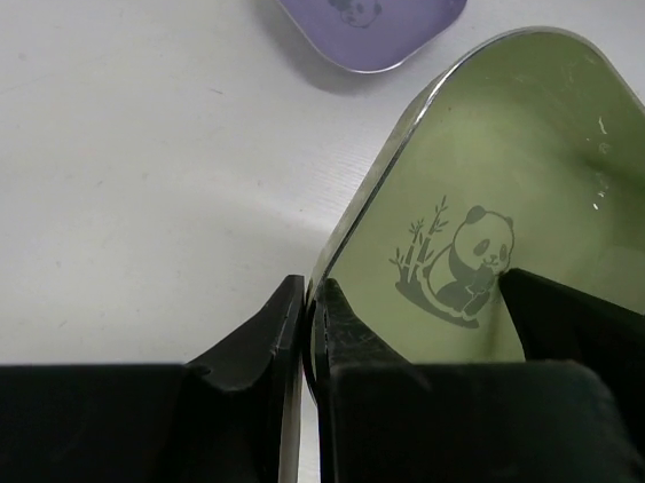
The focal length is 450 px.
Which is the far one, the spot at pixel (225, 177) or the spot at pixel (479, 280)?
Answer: It would be the spot at pixel (225, 177).
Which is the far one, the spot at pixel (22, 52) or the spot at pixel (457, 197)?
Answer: It would be the spot at pixel (22, 52).
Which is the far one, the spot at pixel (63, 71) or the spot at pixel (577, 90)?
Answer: It would be the spot at pixel (63, 71).
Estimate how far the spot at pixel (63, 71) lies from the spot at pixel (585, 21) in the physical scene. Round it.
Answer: It's about 44 centimetres.
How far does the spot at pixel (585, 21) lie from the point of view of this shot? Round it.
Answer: Looks like 39 centimetres.
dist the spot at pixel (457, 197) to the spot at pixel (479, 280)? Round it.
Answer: They're about 4 centimetres apart.
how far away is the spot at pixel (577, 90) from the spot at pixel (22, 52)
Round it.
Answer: My estimate is 39 centimetres.
